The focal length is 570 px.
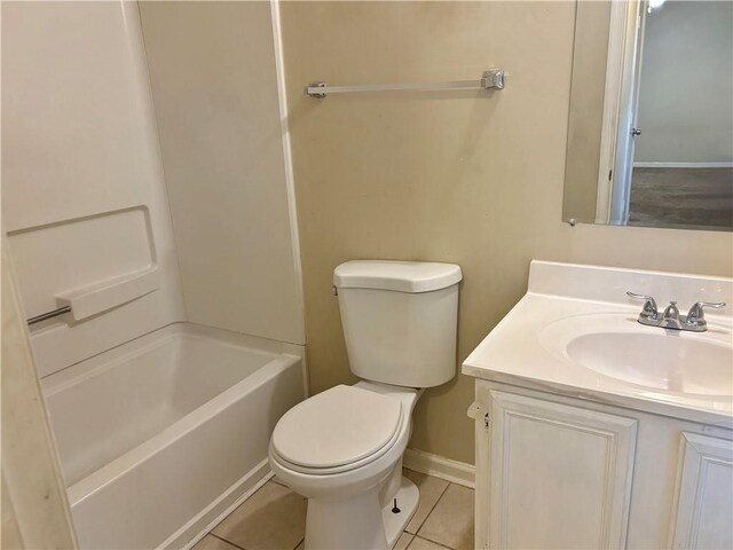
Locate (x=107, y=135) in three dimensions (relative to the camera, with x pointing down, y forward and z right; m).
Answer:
(-0.52, 2.11, -0.96)

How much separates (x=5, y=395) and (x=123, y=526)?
4.76ft

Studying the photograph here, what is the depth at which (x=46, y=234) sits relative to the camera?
198cm

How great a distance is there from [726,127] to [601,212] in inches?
13.9

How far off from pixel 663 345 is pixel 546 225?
1.52 feet

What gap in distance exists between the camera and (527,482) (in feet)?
4.30

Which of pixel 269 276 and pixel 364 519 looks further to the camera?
pixel 269 276

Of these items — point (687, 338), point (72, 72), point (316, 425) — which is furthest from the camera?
point (72, 72)

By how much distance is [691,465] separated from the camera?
1.11 meters

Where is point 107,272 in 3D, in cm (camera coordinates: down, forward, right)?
(-1, 220, -100)

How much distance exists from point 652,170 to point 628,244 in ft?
0.68

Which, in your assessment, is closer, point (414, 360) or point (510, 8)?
point (510, 8)

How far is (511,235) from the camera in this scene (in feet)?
5.69

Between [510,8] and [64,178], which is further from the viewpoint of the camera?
[64,178]

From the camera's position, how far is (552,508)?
4.26 ft

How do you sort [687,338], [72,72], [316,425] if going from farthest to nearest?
[72,72]
[316,425]
[687,338]

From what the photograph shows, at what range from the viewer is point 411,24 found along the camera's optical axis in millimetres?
1705

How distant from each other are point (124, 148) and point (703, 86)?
1918 millimetres

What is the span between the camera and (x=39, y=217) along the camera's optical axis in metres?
1.93

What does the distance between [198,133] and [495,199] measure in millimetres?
1167

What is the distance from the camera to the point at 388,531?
1.84 metres

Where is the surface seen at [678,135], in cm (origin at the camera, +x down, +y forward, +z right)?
(-35, 143, 79)

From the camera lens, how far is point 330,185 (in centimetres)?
200
